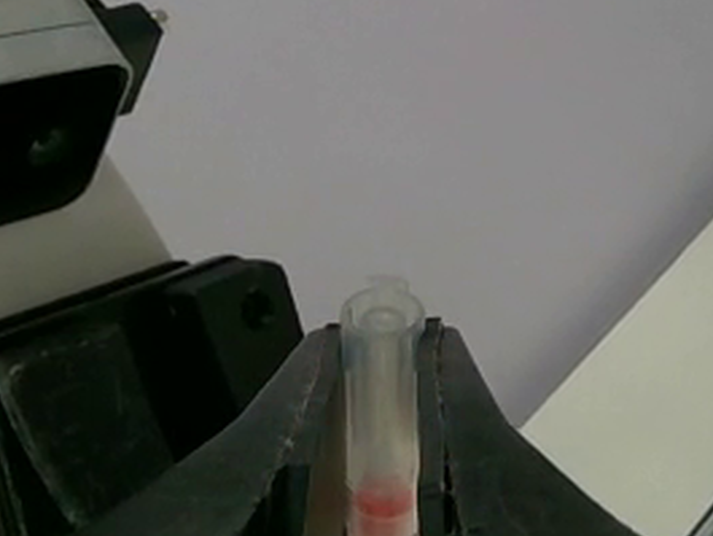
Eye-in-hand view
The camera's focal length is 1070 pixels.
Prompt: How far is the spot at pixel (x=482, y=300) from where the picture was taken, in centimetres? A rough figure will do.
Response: Its depth is about 67 cm.

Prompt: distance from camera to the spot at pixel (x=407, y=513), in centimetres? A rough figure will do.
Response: About 16 cm from the camera.

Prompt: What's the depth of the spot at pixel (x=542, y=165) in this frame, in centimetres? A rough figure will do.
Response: It's about 65 cm away.

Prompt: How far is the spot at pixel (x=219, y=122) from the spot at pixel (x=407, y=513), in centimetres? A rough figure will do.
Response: Around 47 cm, point to point.

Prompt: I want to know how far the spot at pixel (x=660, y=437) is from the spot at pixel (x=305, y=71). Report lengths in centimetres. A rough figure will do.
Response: About 28 cm, straight-line.

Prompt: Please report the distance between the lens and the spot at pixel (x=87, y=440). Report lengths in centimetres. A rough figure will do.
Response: Estimated at 18 cm.

